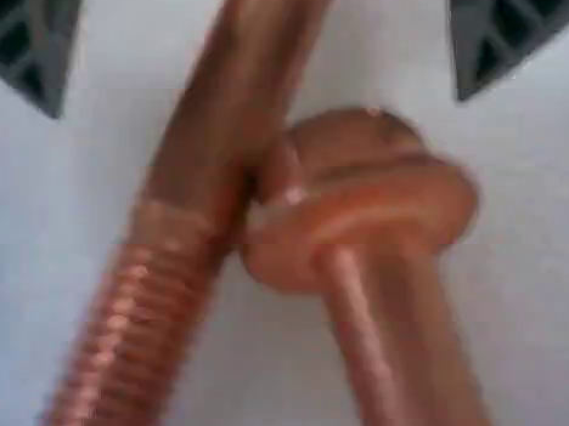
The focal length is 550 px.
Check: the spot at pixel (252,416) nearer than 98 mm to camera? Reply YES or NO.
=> NO
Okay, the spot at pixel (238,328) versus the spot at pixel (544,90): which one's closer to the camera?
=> The spot at pixel (544,90)
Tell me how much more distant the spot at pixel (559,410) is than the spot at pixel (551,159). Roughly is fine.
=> About 38 mm
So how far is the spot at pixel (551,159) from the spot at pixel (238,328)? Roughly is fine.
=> About 96 mm
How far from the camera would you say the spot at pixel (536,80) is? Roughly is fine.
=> About 131 mm
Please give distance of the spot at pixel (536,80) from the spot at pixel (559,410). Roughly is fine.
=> About 108 mm
